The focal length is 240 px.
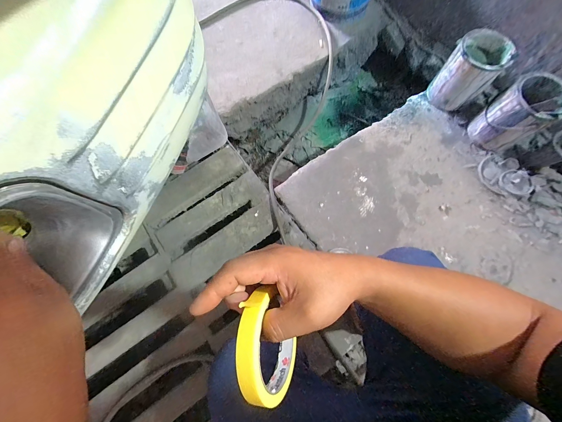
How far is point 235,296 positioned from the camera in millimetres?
206

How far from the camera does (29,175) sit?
0.129 metres

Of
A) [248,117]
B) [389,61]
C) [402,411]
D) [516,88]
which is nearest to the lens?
[402,411]

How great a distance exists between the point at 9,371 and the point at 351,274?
9.13 inches

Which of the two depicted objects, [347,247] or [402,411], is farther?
[347,247]

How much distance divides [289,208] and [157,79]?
0.673 m

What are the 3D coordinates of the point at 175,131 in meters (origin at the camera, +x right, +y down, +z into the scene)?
(-0.098, -0.073, 0.223)

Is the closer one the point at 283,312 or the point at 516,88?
the point at 283,312

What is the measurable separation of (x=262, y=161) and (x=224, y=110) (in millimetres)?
285

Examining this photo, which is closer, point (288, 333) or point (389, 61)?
point (288, 333)

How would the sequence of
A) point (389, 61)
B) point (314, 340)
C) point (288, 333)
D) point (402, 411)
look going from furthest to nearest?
point (389, 61)
point (314, 340)
point (402, 411)
point (288, 333)

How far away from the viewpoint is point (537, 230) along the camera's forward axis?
802 millimetres

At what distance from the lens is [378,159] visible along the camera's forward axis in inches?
34.10

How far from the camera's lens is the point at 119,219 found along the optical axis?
8.25 inches

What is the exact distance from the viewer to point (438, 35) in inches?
39.97

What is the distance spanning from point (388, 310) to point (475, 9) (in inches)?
47.55

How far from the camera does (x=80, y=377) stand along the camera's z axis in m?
0.169

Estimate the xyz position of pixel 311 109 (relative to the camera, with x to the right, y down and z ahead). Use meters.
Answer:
(0.151, -0.498, 1.192)

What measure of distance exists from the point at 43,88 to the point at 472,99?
116.4cm

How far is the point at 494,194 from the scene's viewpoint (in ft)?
2.778

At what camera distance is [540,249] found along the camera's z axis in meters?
0.753

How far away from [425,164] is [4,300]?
101.7 cm

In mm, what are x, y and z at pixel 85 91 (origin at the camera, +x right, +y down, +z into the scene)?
(-111, -67, 136)
